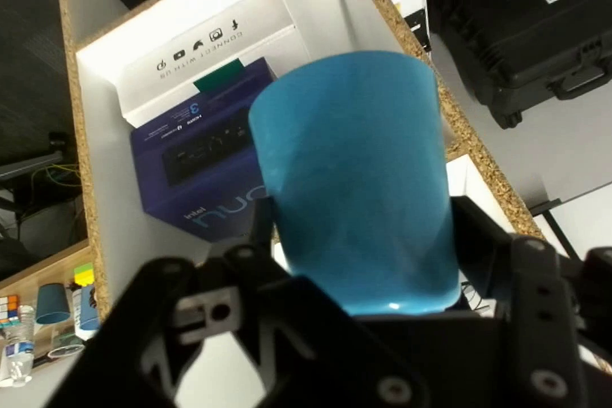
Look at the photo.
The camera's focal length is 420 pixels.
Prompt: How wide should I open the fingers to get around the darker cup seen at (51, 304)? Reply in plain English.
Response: The real width of the darker cup seen at (51, 304) is roughly 70 millimetres.

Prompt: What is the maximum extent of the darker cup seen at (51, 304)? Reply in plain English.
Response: The longest visible dimension of the darker cup seen at (51, 304) is 98 millimetres.

